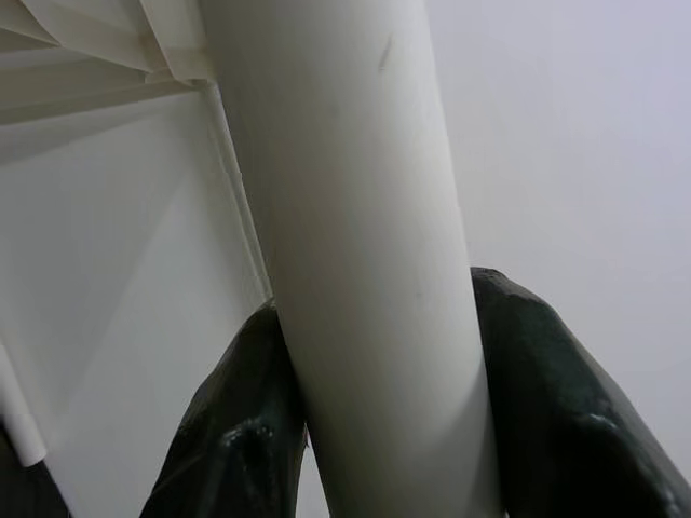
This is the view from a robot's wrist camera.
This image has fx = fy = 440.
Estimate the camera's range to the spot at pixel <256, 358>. roughly 6.6 centimetres
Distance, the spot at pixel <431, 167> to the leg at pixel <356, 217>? roughly 1.4 centimetres
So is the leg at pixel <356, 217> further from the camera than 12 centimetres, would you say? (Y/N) N
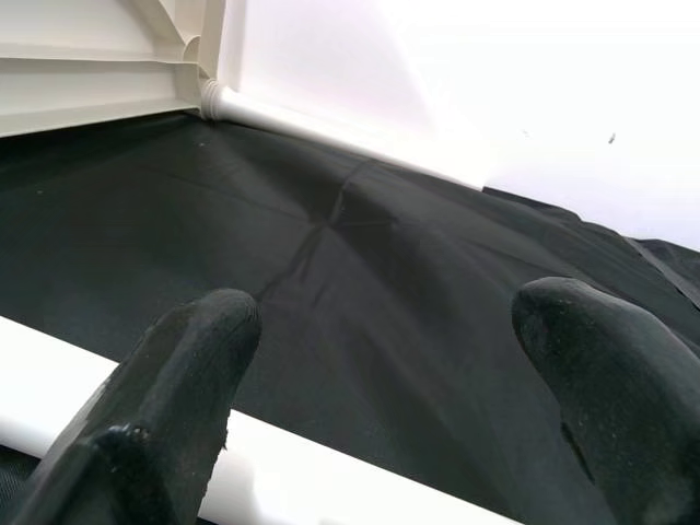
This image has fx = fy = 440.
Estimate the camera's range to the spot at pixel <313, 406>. roughly 16.0 centimetres
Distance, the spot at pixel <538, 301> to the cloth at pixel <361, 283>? roughly 16.8 centimetres
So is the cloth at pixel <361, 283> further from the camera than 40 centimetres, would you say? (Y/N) N
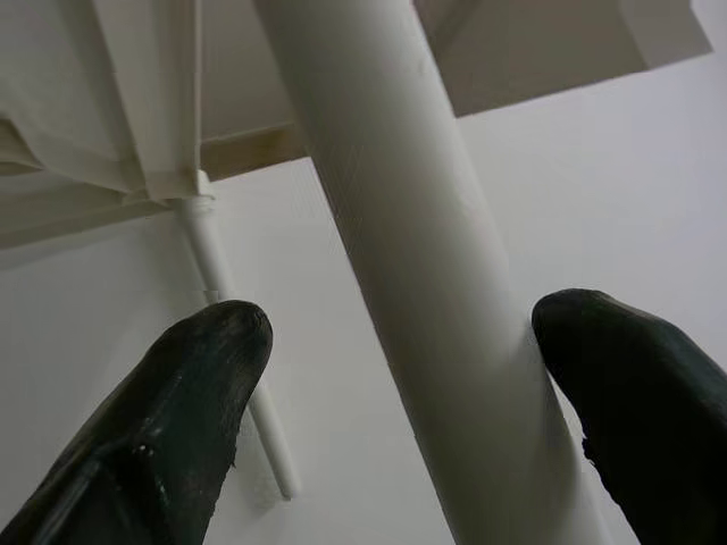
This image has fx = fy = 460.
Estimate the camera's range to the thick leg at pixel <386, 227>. roughly 8.0 centimetres
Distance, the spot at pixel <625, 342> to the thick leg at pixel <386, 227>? roughly 4.3 centimetres
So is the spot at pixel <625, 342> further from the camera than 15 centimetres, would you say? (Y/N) N
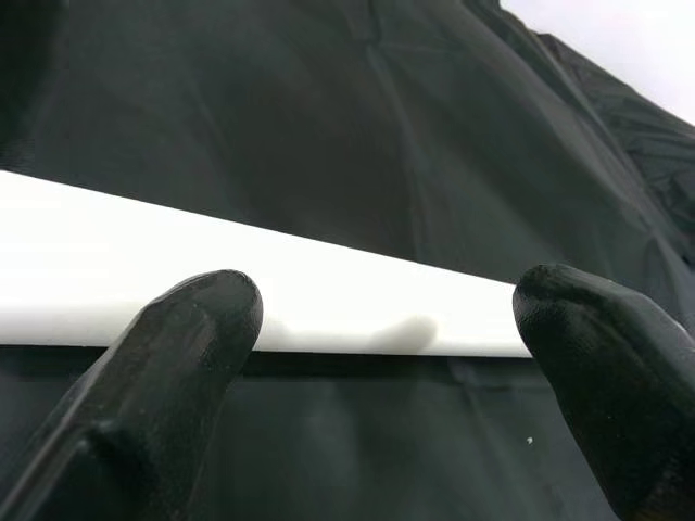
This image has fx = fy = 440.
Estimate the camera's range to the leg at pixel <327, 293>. roughly 12.4 centimetres
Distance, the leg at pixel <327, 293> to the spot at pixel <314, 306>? roughly 0.6 centimetres
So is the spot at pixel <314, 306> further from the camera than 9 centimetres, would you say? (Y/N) Y
